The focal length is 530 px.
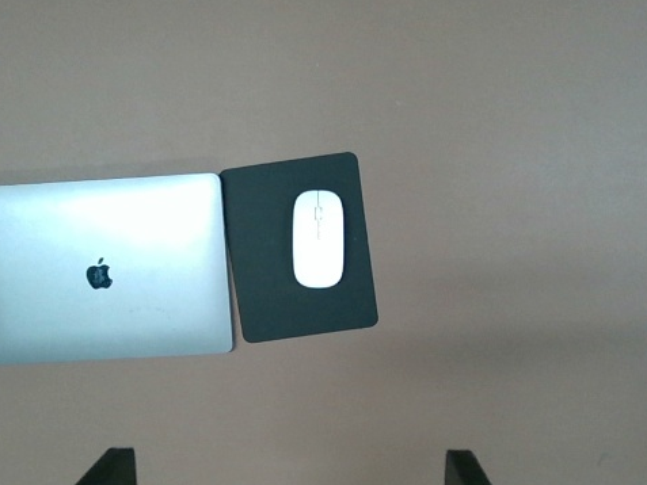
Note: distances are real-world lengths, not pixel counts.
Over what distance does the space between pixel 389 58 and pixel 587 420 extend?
501 millimetres

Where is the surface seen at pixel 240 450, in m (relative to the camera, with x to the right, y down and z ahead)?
(-0.103, 0.258, 0.635)

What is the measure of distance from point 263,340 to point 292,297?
63 millimetres

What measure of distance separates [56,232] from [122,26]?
0.816 feet

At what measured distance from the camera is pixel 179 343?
2.043ft

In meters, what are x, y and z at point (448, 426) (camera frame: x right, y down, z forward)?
(0.154, 0.228, 0.636)

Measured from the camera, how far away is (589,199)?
62.6 cm

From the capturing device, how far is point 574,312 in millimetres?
632

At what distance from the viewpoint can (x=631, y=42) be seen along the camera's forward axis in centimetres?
62.0

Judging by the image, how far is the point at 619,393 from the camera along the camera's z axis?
0.636m

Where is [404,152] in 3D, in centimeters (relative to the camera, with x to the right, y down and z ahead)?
(9.5, -10.4, 62.2)

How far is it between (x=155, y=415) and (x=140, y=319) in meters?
0.122

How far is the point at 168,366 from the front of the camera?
2.064 ft

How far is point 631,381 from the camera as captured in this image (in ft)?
2.086

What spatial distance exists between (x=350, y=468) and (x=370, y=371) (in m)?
0.126

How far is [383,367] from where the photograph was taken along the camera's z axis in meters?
0.632

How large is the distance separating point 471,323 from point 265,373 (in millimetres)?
257

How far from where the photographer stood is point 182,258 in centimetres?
61.5
